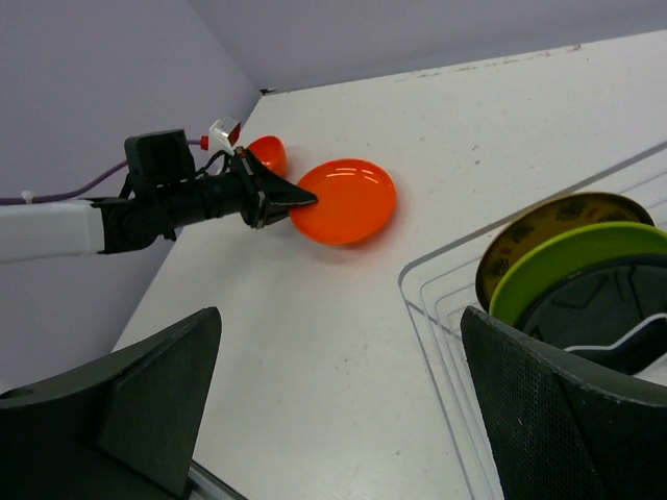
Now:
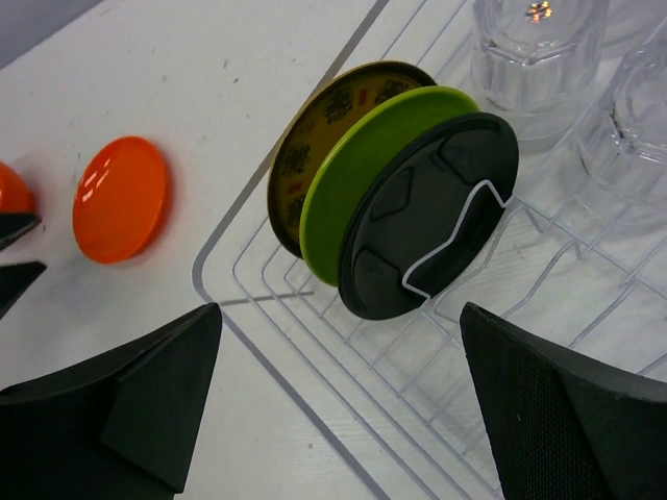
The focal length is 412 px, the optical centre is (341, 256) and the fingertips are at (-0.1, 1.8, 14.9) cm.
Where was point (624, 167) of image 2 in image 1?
out of view
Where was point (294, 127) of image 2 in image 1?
[534, 211]
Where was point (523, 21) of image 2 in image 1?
out of view
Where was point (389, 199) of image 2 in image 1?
[573, 294]
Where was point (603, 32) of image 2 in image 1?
out of view
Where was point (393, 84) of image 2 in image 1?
[619, 215]
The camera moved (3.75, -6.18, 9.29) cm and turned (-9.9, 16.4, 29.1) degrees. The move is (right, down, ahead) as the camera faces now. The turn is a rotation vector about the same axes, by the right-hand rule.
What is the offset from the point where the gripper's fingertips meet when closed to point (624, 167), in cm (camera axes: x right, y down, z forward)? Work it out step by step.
In image 1: out of view, so can't triangulate
Estimated depth ~ 20.1 cm
Right of the camera ~ 14.0 cm
Down from the camera ~ -4.4 cm
From the fingertips = (right, down, depth) - fingertips = (14.0, -4.4, 20.1) - (-0.1, 1.8, 14.9) = (14.1, -6.2, 5.2) cm
Would the fingertips close on that exact spot? no
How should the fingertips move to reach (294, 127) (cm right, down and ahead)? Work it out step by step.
In image 1: (534, 211)
Lens distortion: small
Without the rotation = (534, 211) rotated by (9.9, -16.4, -29.1) degrees = (353, 87)
Disparity in x = 353 - 294 = 59 px
Pixels from centre = 353 - 341 = 12 px
Depth = (focal length * move right - pixels from centre * move ahead) / disparity = (412 * 3.75 - 12 * 9.29) / 59 = (1545 - 111.48) / 59 = 1433.52 / 59 = 24.3 cm
Right of the camera = (x - centre x) * depth / focal length = (294 - 341) * 24.3 / 412 = -2.8 cm
Down from the camera = (y - centre y) * depth / focal length = (127 - 256) * 24.3 / 412 = -7.6 cm
From the fingertips = (right, down, depth) - fingertips = (-2.8, -7.6, 24.3) - (-0.1, 1.8, 14.9) = (-2.7, -9.4, 9.4) cm
Would the fingertips close on that exact spot? no
